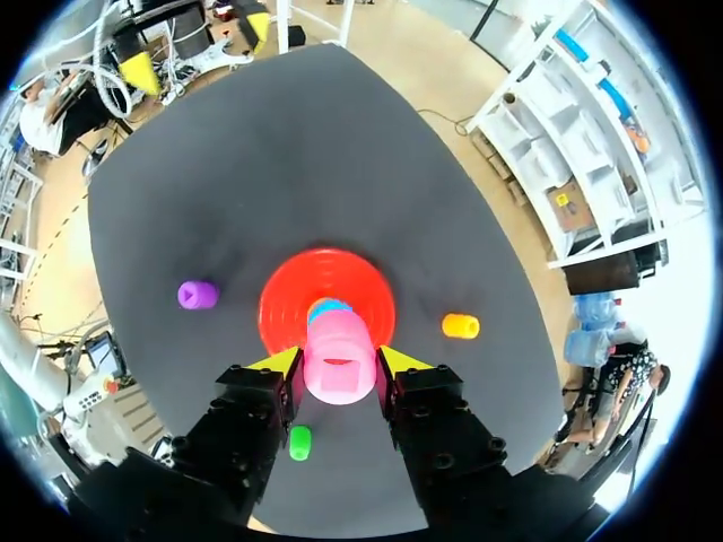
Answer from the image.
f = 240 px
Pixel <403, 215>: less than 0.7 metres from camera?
Yes.

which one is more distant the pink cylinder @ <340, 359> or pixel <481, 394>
Pixel <481, 394> is the more distant one.

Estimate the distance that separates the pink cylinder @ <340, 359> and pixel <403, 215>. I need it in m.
Close to 0.280 metres.

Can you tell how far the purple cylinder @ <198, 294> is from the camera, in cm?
Looks like 23.5 centimetres.

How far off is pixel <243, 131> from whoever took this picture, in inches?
Approximately 12.9 inches.

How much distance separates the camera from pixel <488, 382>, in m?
About 0.321 metres from the camera.

